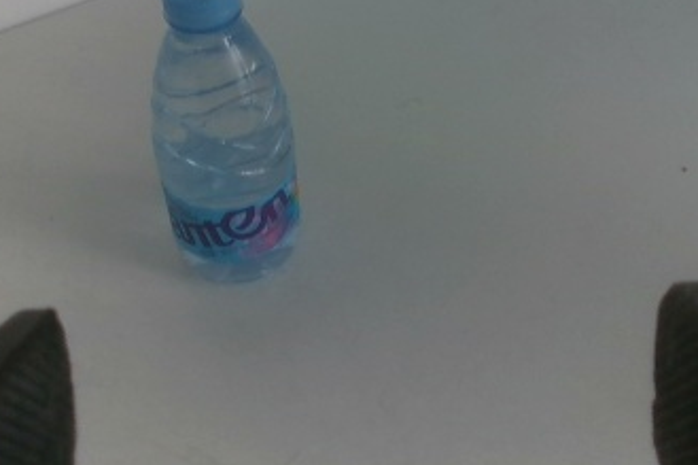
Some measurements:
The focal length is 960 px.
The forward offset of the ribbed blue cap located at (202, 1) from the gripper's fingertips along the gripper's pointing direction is 274 mm.
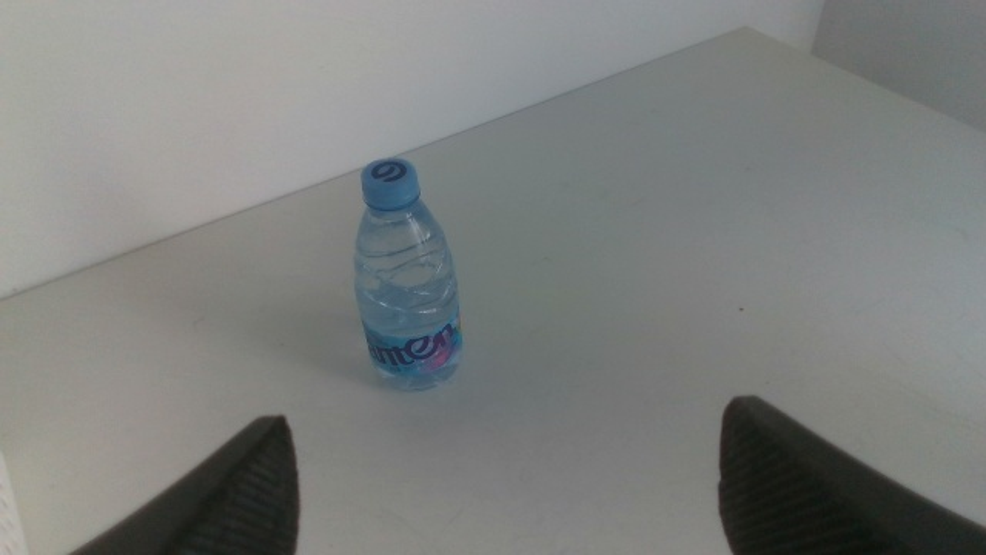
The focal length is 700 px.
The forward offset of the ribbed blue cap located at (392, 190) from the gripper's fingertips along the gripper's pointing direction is 274 mm.
